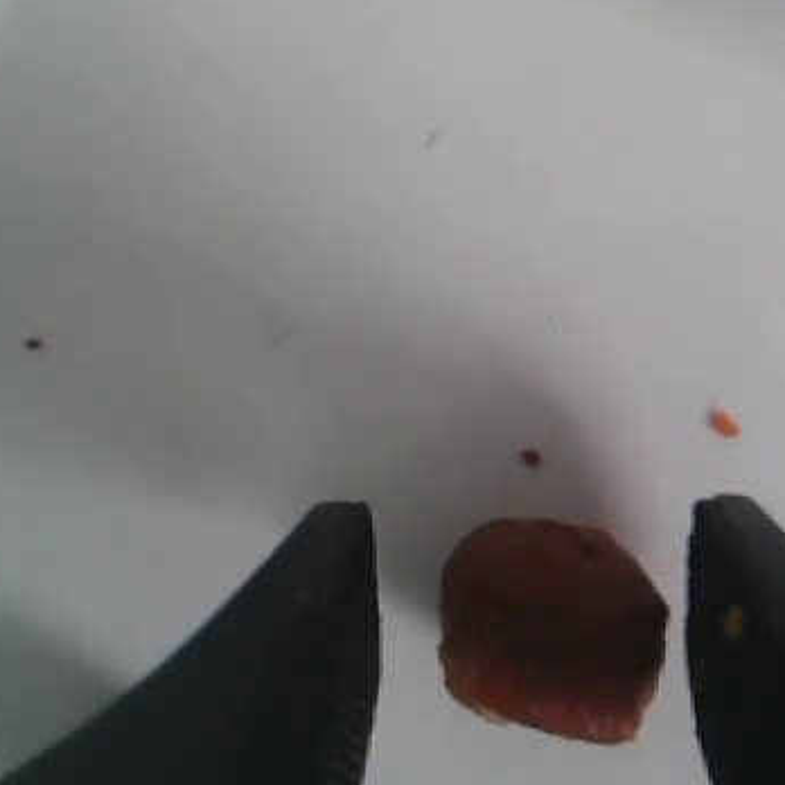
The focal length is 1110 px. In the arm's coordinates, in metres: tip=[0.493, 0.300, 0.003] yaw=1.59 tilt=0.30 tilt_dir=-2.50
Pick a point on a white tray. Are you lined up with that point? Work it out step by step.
White tray: pixel (398, 129)
Where the gripper would land: (536, 582)
Offset right in the image ≈ -0.022 m
Offset up in the image ≈ 0.048 m
Image right, in the arm's axes = (cos(yaw), sin(yaw)) = (cos(1.59), sin(1.59)) = (-0.019, 1.000)
Image up, in the arm's axes = (-sin(yaw), cos(yaw)) = (-1.000, -0.019)
Move = offset right · image right + offset up · image up = -0.022 · (-0.019, 1.000) + 0.048 · (-1.000, -0.019) = (-0.048, -0.023) m
Goal = tip + move = (0.493, 0.300) + (-0.048, -0.023) = (0.445, 0.277) m
Length of the move = √((-0.048)² + (-0.023)²) = 0.053 m
Lined up (within 0.02 m)? 0.053 ≥ 0.02, so no
